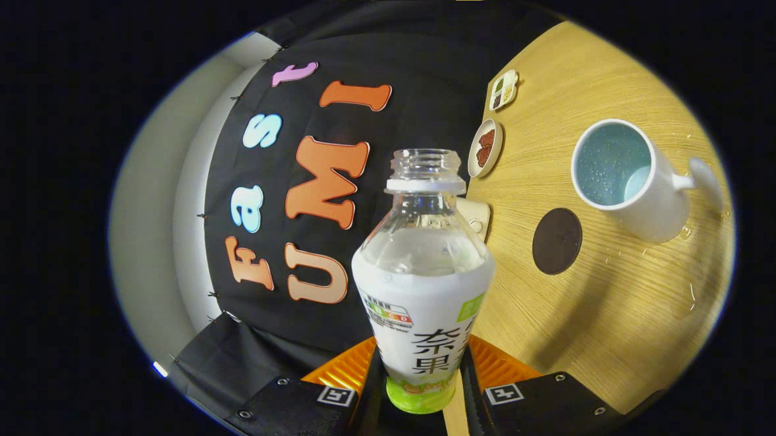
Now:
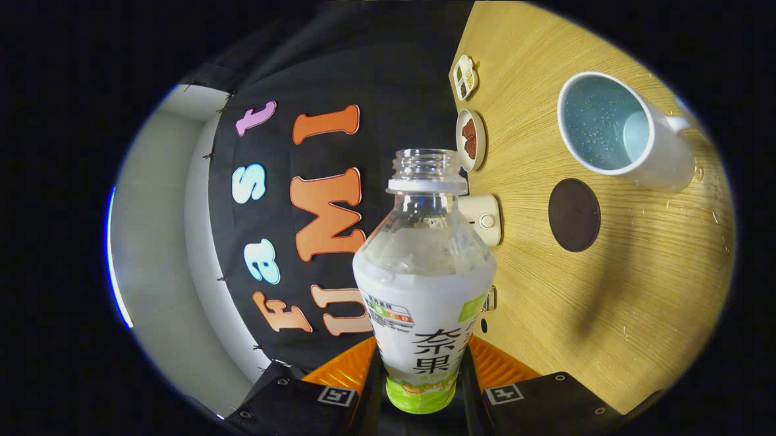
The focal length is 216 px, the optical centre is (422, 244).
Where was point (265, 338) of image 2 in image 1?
[223, 286]
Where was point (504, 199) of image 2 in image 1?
[497, 212]
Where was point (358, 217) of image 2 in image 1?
[354, 189]
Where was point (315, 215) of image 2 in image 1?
[313, 176]
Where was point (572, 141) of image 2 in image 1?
[578, 174]
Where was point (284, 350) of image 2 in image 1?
[239, 303]
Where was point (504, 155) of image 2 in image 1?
[512, 171]
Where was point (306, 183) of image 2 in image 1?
[316, 144]
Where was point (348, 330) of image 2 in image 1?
[309, 297]
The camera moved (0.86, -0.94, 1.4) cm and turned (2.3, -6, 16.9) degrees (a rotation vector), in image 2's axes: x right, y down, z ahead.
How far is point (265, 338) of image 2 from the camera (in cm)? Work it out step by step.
In image 1: (223, 286)
Lens distortion: too large to triangulate
Depth by eye ≈ 85.3 cm
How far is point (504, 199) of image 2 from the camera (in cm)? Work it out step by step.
In image 1: (497, 212)
Lens distortion: too large to triangulate
Depth by eye ≈ 38.5 cm
